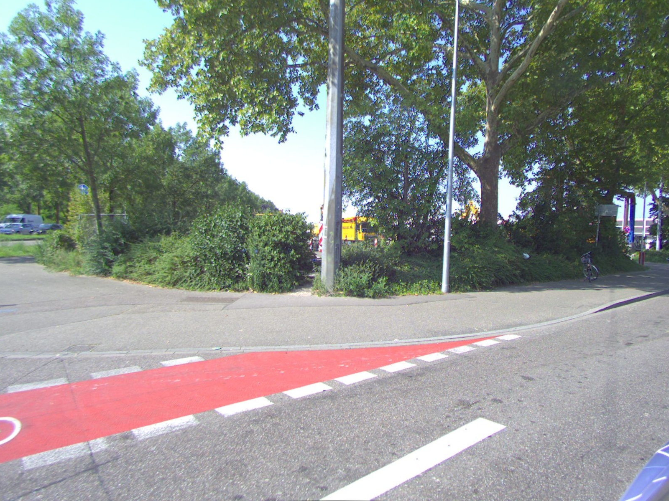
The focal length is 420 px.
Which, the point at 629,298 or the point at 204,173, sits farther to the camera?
the point at 204,173

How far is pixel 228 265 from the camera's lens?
35.1 feet

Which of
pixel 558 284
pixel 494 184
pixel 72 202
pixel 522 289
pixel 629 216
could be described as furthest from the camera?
pixel 629 216

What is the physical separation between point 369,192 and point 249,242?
444 centimetres

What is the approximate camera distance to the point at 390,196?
1247cm

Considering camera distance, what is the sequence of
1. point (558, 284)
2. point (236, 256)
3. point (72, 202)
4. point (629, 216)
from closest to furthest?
point (236, 256)
point (558, 284)
point (72, 202)
point (629, 216)

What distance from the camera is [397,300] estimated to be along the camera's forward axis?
971cm

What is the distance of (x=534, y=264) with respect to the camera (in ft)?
47.8

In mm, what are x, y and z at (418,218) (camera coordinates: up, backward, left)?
(973, -13042, -2661)

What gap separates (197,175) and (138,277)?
78.6 feet

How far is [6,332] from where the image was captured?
6.53m

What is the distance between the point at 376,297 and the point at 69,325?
626 centimetres

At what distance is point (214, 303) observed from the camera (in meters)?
8.93

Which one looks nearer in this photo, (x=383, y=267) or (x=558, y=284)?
(x=383, y=267)

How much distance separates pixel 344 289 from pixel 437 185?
4.71 metres

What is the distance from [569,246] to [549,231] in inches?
69.8

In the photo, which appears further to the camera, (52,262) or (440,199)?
(52,262)

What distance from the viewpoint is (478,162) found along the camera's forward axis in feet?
48.9

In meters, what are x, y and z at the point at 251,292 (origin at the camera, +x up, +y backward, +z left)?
(-0.98, -10.23, 2.02)

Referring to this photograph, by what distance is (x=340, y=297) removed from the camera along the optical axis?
32.2 feet

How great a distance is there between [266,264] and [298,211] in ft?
6.21

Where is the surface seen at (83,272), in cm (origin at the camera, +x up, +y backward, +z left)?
(-67, -1350, 812)

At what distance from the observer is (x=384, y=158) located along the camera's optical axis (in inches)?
526
